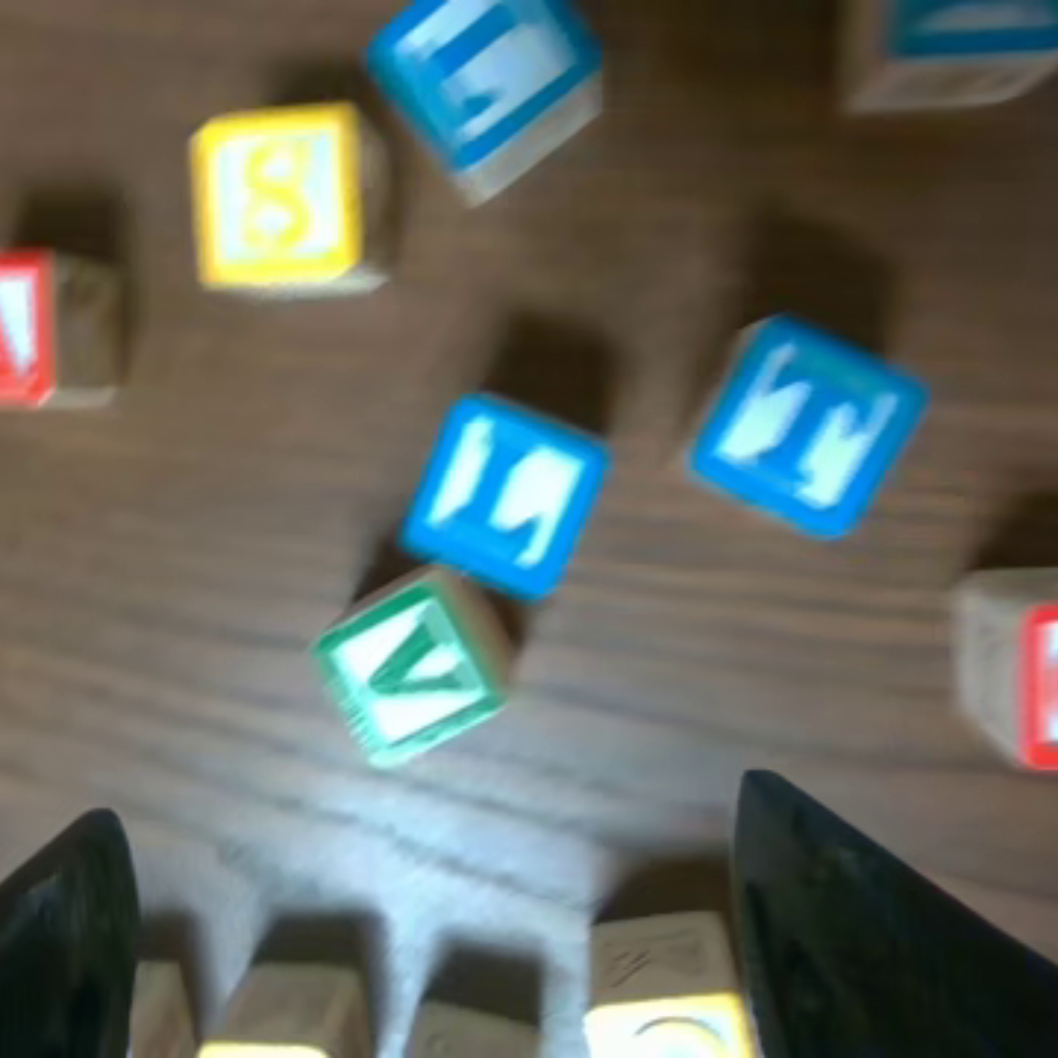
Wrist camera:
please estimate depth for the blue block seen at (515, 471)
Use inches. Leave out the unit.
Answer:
6.9
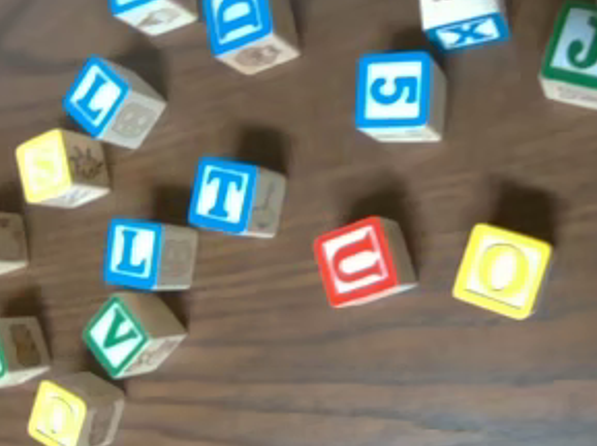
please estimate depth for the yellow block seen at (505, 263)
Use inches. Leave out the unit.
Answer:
9.9
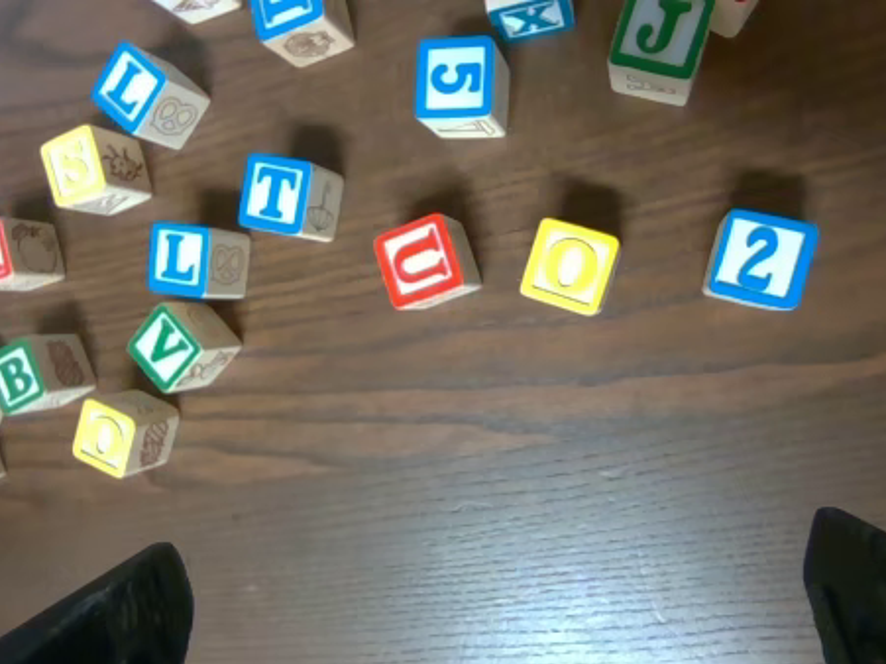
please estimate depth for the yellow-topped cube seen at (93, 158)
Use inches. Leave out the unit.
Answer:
11.1
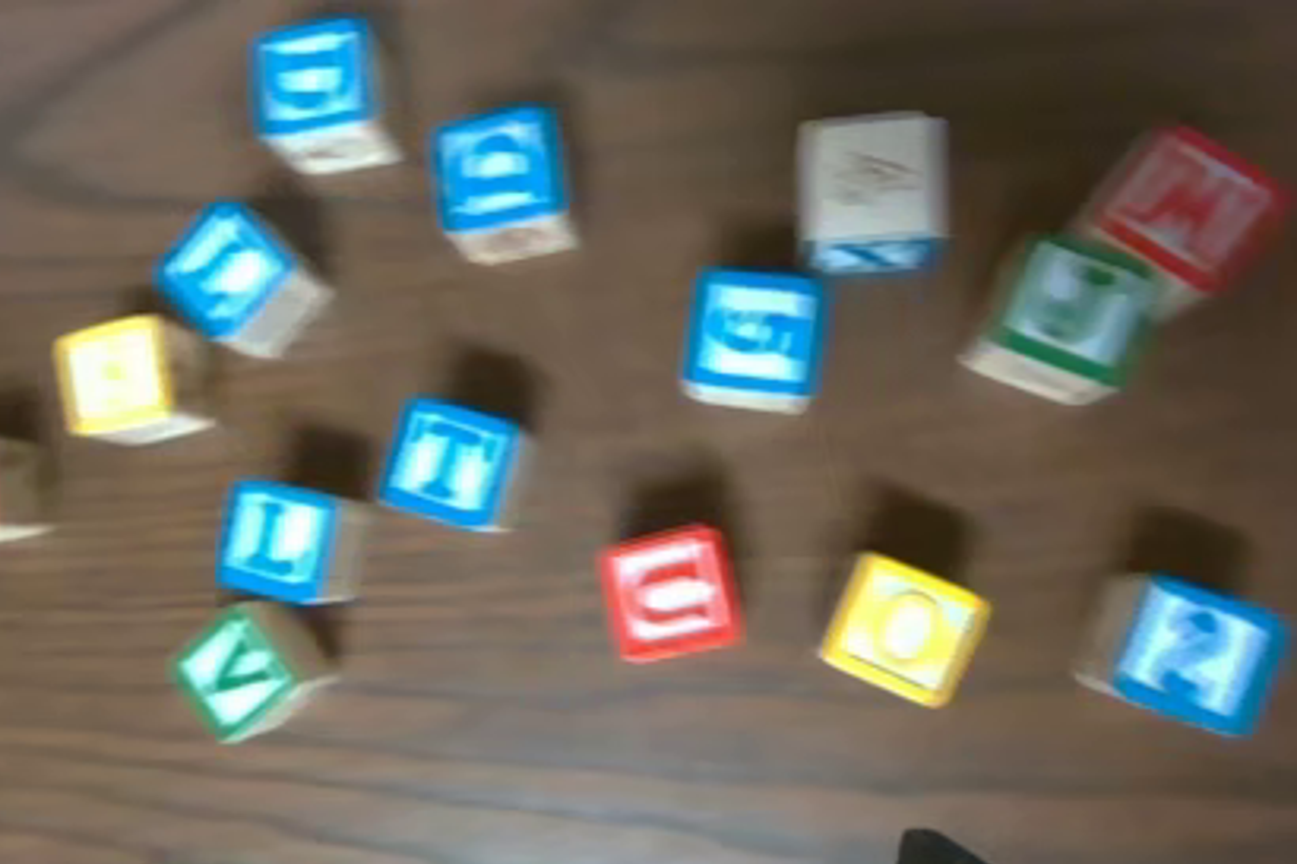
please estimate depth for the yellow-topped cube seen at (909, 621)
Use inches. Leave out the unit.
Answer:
10.0
